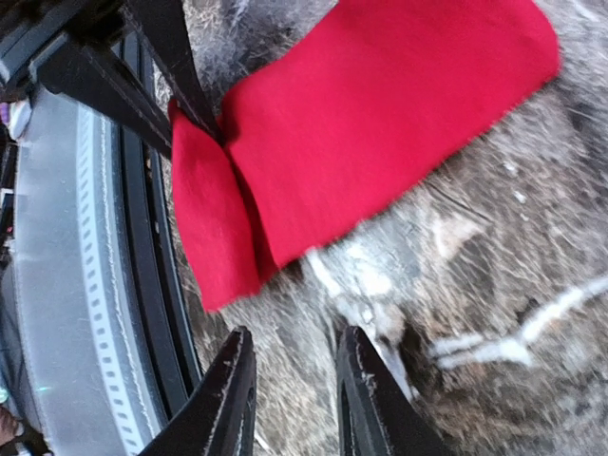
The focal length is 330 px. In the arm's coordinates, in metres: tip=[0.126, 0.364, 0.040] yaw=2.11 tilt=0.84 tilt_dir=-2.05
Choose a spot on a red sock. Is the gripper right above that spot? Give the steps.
Red sock: pixel (393, 83)
Where the gripper would land: (346, 323)
Offset right in the picture ≈ 0.023 m
Offset up in the picture ≈ 0.079 m
Picture right, in the arm's axes = (cos(yaw), sin(yaw)) = (cos(2.11), sin(2.11)) = (-0.513, 0.858)
Picture up, in the arm's axes = (-sin(yaw), cos(yaw)) = (-0.858, -0.513)
Move = offset right × picture right + offset up × picture up = 0.023 × (-0.513, 0.858) + 0.079 × (-0.858, -0.513) = (-0.080, -0.021) m
Target = tip + move = (0.126, 0.364) + (-0.080, -0.021) = (0.046, 0.343) m
Distance to move = √((-0.080)² + (-0.021)²) = 0.083 m
Lined up (within 0.02 m)? 0.083 ≥ 0.02, so no
